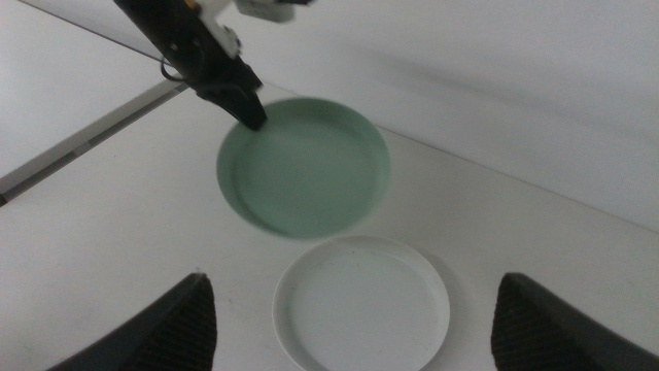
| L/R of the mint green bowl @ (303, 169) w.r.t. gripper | left |
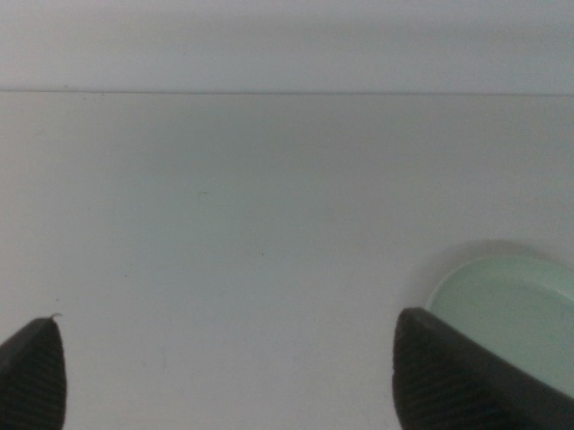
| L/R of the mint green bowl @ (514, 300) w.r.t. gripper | right |
